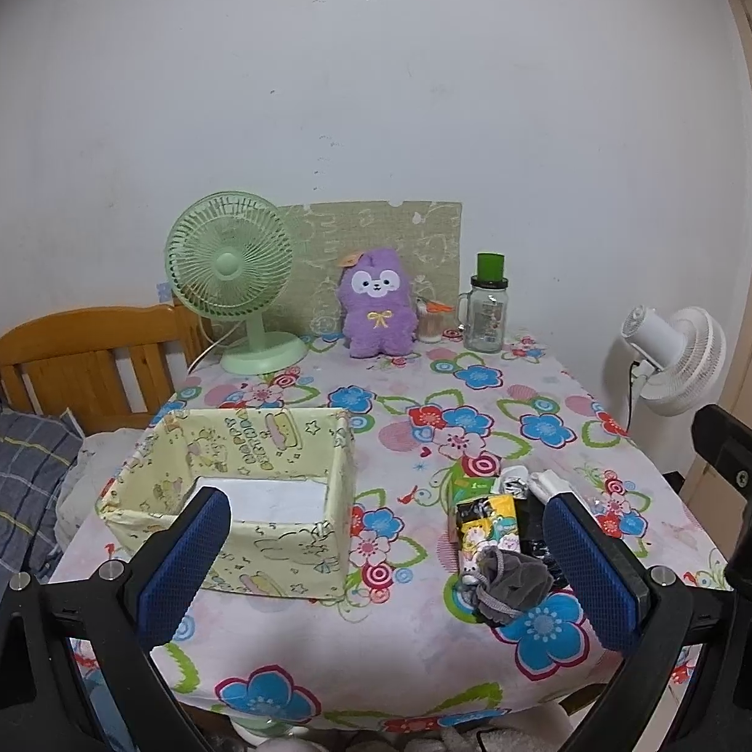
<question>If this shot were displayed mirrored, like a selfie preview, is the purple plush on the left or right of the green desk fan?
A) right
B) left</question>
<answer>B) left</answer>
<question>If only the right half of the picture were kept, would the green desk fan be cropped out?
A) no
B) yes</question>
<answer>B) yes</answer>
